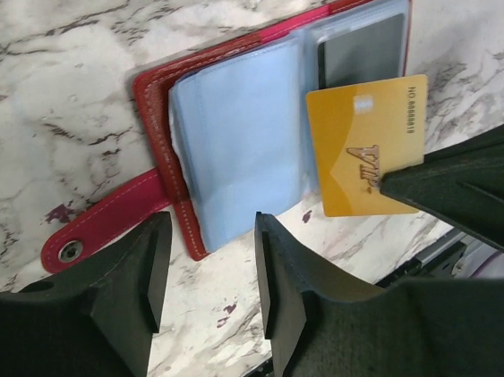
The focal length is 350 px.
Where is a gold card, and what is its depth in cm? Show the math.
Position in the image: (367, 125)
Endpoints: (315, 149), (425, 143)
Span in the image = sqrt((425 - 315)^2 + (149 - 143)^2) = 110 px
Actual span: about 5.4 cm
Depth = focal length * actual span / span in the image = 350 * 5.4 / 110 = 17.2 cm
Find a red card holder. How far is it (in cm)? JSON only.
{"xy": [97, 226], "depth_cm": 14.9}
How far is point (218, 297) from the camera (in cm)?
22.0
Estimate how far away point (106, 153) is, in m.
0.14
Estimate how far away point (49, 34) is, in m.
0.11
